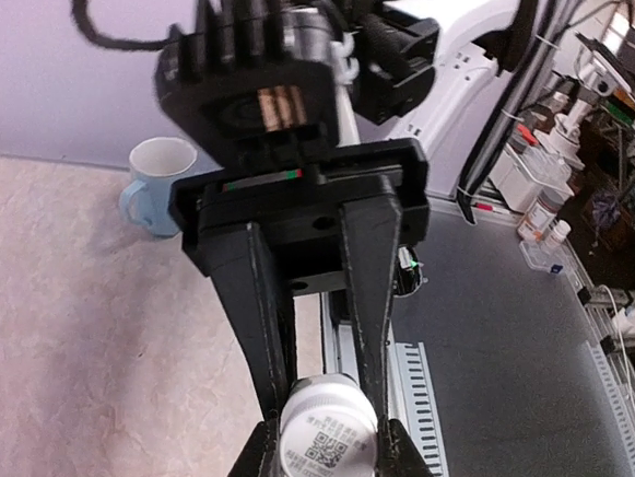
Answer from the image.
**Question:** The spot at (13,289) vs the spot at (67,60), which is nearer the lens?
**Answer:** spot at (13,289)

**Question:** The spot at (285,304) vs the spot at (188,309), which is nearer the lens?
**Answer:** spot at (285,304)

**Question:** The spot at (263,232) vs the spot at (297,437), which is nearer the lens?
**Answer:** spot at (297,437)

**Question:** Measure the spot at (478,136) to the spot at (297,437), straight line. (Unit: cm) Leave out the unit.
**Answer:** 66.8

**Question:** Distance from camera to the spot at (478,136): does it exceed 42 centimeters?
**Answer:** Yes

